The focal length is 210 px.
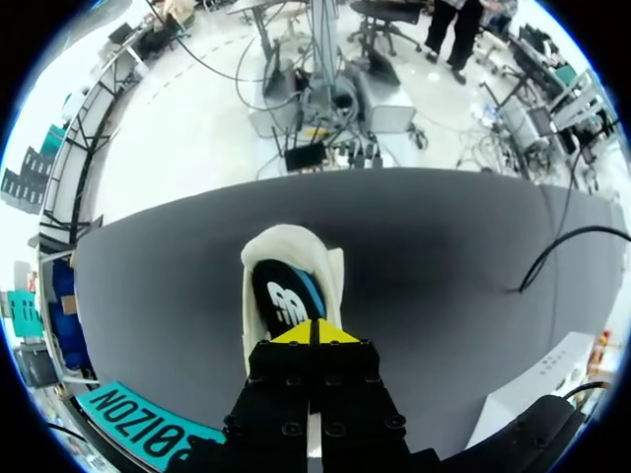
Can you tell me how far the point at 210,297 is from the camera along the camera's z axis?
243 millimetres

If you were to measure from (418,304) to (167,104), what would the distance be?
2335mm

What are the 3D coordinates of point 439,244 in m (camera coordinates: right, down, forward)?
(0.154, 0.004, 0.229)

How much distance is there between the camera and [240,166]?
1051mm

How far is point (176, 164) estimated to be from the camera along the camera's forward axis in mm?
1140

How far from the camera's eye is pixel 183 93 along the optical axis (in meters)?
1.275

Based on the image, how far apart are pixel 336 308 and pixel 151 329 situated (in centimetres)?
32.8

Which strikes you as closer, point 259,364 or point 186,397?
point 259,364

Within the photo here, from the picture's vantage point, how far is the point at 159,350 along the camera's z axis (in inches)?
9.44

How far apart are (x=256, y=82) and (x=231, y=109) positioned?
49.9 cm

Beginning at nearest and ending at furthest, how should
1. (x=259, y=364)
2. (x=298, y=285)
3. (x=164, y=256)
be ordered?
1. (x=259, y=364)
2. (x=298, y=285)
3. (x=164, y=256)

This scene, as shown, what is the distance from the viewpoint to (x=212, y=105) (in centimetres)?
118.9

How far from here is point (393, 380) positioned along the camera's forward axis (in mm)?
212

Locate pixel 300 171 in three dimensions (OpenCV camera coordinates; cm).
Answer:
(-7.6, -32.8, 94.0)

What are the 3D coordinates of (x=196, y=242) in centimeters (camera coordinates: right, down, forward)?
(-16.5, 0.1, 25.4)

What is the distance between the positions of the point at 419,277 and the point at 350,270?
8.6 centimetres

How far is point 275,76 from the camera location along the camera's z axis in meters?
0.734

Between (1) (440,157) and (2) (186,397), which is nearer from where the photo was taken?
(2) (186,397)

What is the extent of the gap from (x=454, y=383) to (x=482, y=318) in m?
0.105

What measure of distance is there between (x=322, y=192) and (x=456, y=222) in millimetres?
183

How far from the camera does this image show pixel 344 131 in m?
0.919

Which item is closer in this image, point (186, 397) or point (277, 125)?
point (186, 397)

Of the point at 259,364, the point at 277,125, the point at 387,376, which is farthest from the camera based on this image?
the point at 277,125
